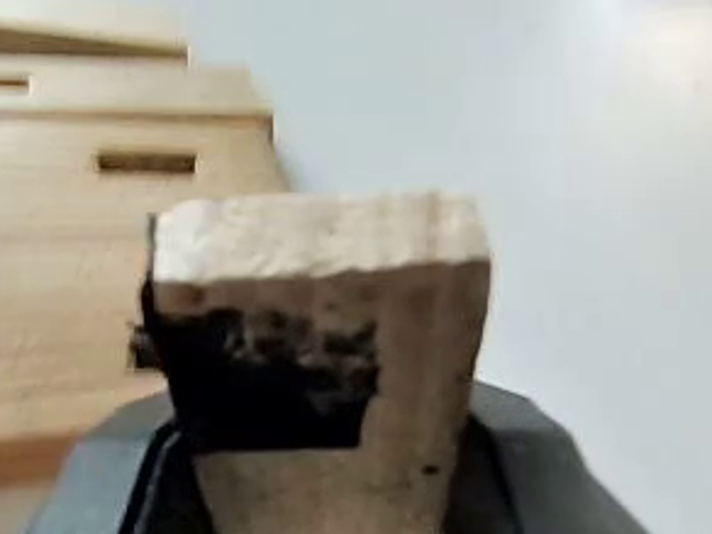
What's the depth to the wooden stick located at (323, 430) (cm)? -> 7.4 centimeters.
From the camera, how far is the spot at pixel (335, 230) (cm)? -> 6.8 centimeters.
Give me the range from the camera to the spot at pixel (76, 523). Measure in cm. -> 6.5 centimeters.
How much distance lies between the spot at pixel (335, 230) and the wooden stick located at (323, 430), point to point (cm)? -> 2.1 centimeters.
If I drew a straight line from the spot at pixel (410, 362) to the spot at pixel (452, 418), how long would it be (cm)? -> 0.9 centimeters.
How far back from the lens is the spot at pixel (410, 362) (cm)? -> 7.0 centimeters.
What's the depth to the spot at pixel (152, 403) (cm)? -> 8.3 centimeters.
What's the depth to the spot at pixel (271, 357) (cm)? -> 6.9 centimeters.
